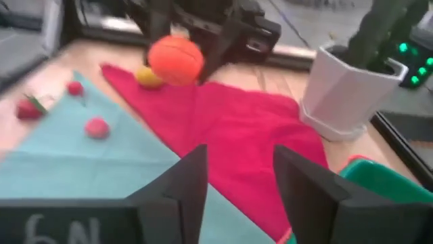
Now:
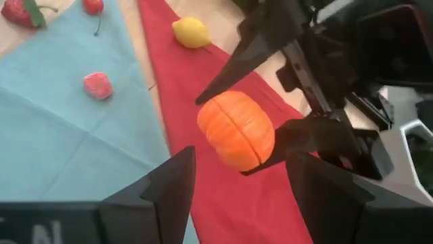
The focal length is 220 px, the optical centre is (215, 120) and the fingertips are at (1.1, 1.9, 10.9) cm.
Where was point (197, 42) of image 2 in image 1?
[158, 80]
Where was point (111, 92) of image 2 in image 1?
[108, 128]
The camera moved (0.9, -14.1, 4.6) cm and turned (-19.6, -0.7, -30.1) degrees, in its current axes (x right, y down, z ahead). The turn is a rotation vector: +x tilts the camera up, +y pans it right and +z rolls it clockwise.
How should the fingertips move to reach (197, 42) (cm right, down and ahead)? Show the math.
In image 1: (158, 80)
Lens distortion: small
Without the rotation = (158, 80) rotated by (19.6, 0.7, 30.1) degrees = (206, -31)
Parallax in y = -31 − 42 = -73 px
Pixels from centre = -31 − 120 = -151 px
Depth = (focal length × move down − pixels from centre × move ahead) / parallax = (220 × (-14.1) − (-151) × 4.6) / (-73) = (-3102 − (-694.6)) / (-73) = -2407.4 / (-73) = 33.0 cm
Right of the camera = (x − centre x) × depth / focal length = (197 − 215) × 33.0 / 220 = -2.7 cm
Down from the camera = (y − centre y) × depth / focal length = (42 − 120) × 33.0 / 220 = -11.7 cm
From the fingertips = (right, down, depth) − fingertips = (-2.7, -11.7, 33.0) − (1.1, 1.9, 10.9) = (-3.8, -13.6, 22.1) cm
Would closing now pinch that exact spot? no
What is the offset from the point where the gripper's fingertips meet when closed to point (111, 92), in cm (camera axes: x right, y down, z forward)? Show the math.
In image 1: (108, 128)
Lens distortion: small
Without the rotation = (108, 128) rotated by (19.6, 0.7, 30.1) degrees = (133, -6)
Parallax in y = -6 − 92 = -98 px
Pixels from centre = -6 − 120 = -126 px
Depth = (focal length × move down − pixels from centre × move ahead) / parallax = (220 × (-14.1) − (-126) × 4.6) / (-98) = (-3102 − (-579.6)) / (-98) = -2522.4 / (-98) = 25.7 cm
Right of the camera = (x − centre x) × depth / focal length = (111 − 215) × 25.7 / 220 = -12.1 cm
Down from the camera = (y − centre y) × depth / focal length = (92 − 120) × 25.7 / 220 = -3.3 cm
From the fingertips = (right, down, depth) − fingertips = (-12.1, -3.3, 25.7) − (1.1, 1.9, 10.9) = (-13.2, -5.2, 14.8) cm
Would closing now pinch that exact spot? no
